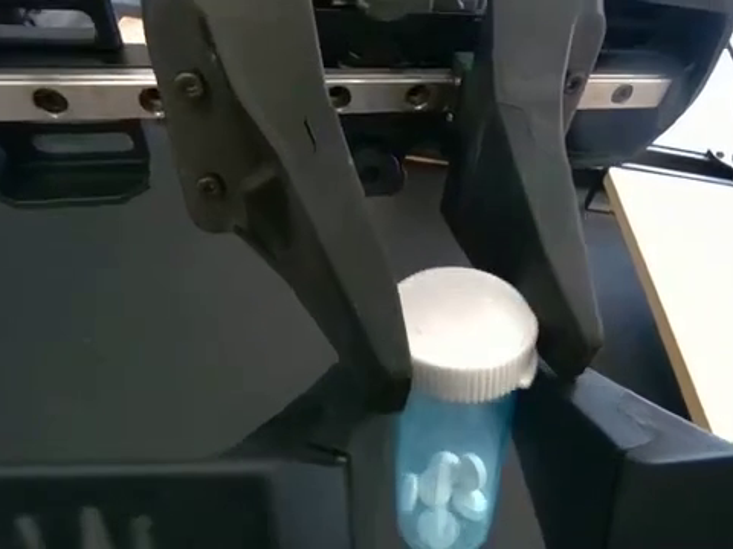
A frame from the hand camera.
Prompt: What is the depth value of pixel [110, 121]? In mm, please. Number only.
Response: 119

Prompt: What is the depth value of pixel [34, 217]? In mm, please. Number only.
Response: 404

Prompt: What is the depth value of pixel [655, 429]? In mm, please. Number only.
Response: 60

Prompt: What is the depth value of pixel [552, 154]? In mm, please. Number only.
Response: 91

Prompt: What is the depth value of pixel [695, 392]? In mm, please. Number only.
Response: 285

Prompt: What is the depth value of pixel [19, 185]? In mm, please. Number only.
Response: 129

